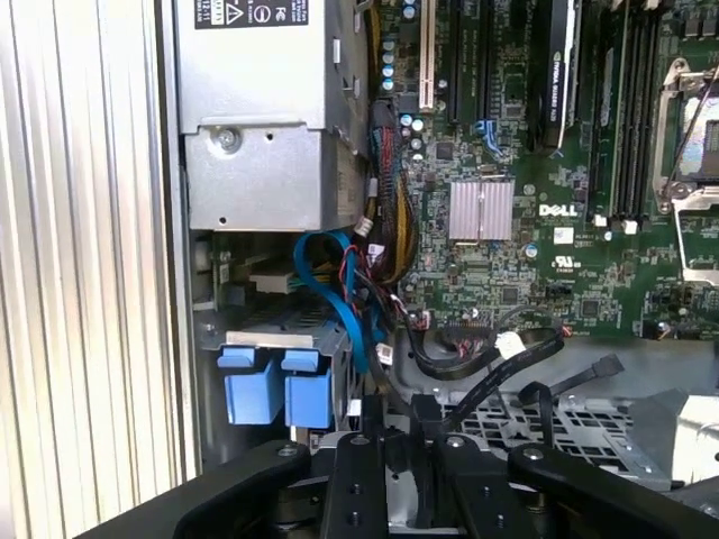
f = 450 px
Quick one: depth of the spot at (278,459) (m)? Looking through the camera, the spot at (278,459) is about 0.104 m away.
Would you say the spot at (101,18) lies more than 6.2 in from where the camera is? yes
